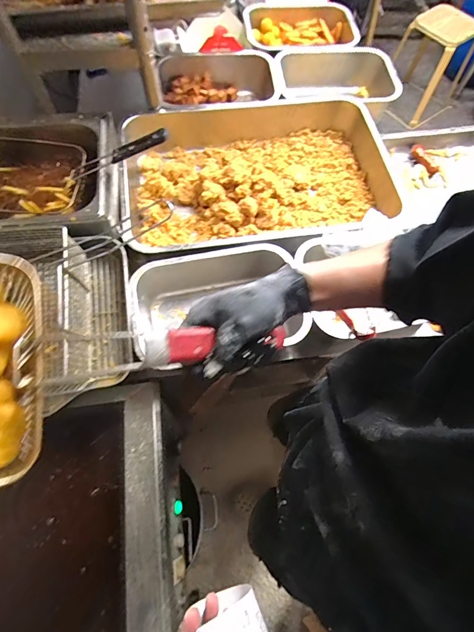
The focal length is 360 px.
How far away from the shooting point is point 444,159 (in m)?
1.011

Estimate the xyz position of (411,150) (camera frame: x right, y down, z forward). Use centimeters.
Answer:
(49.5, -47.1, 100.8)

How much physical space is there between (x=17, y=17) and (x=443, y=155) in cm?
109.1

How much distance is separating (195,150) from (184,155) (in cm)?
3.4

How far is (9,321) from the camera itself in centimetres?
32.7

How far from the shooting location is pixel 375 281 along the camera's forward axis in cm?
38.0

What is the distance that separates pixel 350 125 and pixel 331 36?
0.491m

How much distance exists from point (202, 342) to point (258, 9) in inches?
49.40

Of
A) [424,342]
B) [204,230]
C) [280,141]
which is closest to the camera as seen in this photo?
[424,342]

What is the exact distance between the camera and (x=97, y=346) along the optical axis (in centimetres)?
65.6

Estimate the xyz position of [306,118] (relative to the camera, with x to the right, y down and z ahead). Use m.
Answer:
(0.180, -0.508, 0.914)

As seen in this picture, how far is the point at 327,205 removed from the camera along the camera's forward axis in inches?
34.07

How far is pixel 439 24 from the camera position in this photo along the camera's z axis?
1874 millimetres

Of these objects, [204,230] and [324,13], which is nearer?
[204,230]

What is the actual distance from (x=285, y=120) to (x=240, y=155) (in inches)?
5.75

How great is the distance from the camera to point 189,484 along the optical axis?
1.091 meters

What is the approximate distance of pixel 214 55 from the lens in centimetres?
98.7

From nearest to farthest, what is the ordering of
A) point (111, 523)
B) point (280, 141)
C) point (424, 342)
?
point (424, 342), point (111, 523), point (280, 141)

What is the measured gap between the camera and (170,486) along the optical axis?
3.047 feet

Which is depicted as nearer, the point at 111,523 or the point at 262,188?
the point at 111,523

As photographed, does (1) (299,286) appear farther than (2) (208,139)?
No

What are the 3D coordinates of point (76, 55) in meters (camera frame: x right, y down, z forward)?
(-0.333, -0.540, 0.735)

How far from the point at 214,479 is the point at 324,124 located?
1.236 metres
